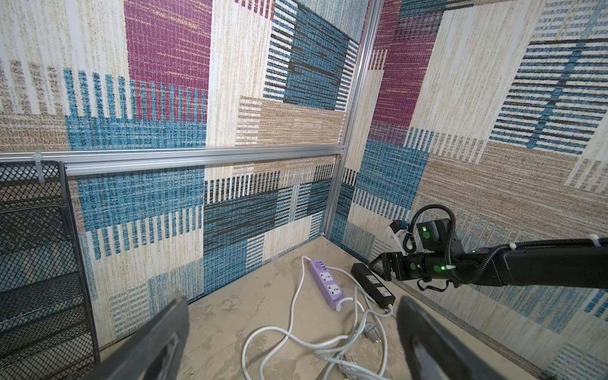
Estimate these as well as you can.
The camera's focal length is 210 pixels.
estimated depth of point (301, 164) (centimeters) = 73.6
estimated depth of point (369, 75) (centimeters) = 77.0
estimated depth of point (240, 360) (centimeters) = 45.6
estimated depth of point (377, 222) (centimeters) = 82.8
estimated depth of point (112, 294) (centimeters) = 41.3
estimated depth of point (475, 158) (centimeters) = 59.4
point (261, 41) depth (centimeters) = 47.3
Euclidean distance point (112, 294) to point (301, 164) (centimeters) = 56.5
